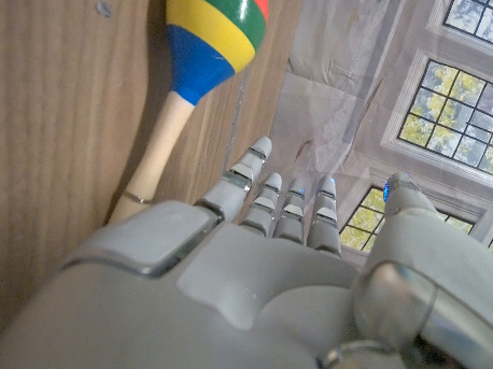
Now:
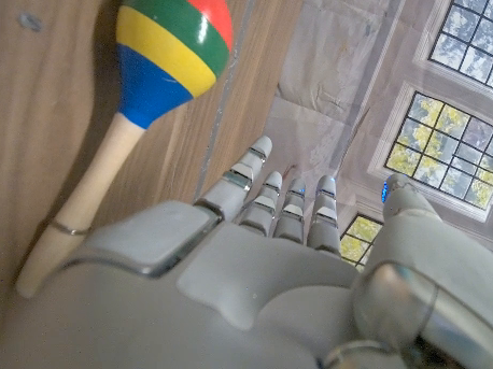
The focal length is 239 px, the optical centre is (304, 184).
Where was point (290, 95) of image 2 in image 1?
[301, 70]
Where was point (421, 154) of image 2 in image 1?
[434, 124]
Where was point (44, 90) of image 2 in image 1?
[114, 72]
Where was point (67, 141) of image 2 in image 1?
[130, 119]
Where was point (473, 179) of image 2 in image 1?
[487, 146]
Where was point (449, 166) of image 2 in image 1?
[463, 134]
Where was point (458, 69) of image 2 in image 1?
[473, 33]
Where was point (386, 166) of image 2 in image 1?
[400, 137]
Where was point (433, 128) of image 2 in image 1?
[447, 97]
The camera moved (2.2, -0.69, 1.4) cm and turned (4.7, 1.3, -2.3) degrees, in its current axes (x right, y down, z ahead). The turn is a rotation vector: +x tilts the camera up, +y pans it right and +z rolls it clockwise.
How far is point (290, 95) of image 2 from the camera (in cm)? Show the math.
Match in image 1: (301, 70)
Lens distortion: small, but non-square pixels can throw off triangulation
Estimated depth ≈ 54.9 cm
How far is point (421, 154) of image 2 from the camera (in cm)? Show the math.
Match in image 1: (434, 124)
Lens distortion: small
With the camera's turn undone = (434, 124) rotated by (-4.7, -1.3, 2.3) degrees = (427, 150)
Disparity in x = 427 - 421 = 6 px, too small to triangulate
Estimated depth ≈ 54.3 cm
